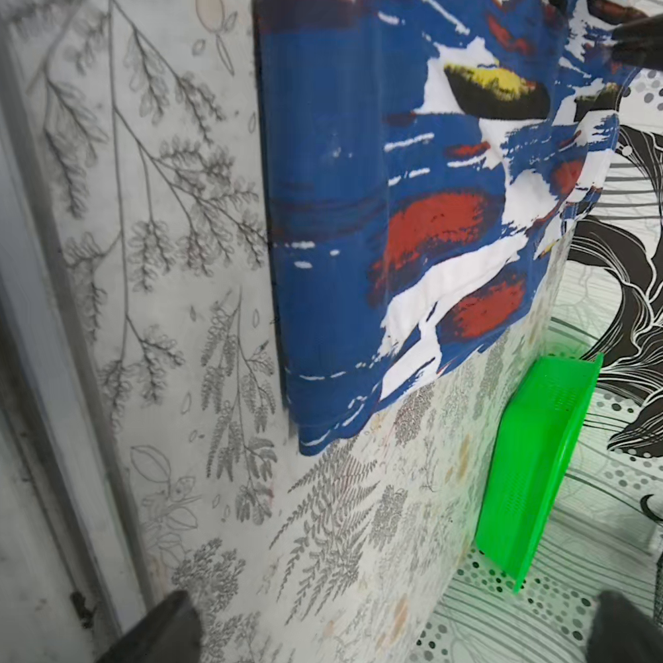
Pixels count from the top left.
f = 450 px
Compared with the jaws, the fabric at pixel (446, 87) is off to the right.
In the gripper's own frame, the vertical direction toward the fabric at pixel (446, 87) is up.
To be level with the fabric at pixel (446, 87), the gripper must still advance 17.4 cm.
